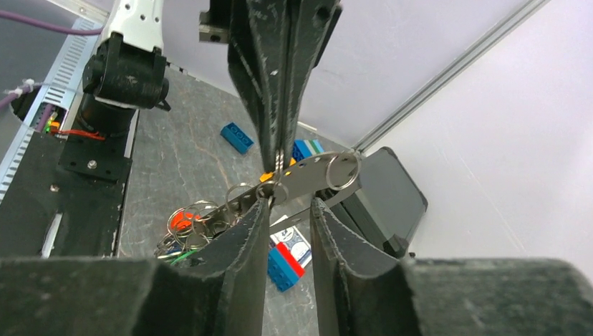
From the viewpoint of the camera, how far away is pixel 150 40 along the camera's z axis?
37.9 centimetres

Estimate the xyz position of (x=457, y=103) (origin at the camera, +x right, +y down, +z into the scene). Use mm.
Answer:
(452, -181, 868)

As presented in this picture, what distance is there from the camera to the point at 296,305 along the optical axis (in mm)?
486

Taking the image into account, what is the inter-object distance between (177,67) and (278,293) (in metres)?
0.522

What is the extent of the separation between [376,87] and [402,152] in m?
0.218

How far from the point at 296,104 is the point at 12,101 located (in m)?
0.437

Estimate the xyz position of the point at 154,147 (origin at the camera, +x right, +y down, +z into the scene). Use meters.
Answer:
(-0.229, -0.033, 0.494)

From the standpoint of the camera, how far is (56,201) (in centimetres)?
35.1

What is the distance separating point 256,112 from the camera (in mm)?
176

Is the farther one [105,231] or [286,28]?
[105,231]

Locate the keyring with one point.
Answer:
(327, 176)

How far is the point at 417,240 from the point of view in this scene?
0.858 meters

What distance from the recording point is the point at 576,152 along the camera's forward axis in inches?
25.52

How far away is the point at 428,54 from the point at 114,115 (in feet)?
2.576

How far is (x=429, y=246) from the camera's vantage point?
0.826 m

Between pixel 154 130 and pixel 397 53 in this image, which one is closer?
pixel 154 130

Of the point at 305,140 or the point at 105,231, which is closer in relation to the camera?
the point at 105,231

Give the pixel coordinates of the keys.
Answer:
[185, 223]

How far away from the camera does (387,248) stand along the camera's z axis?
1.997 feet
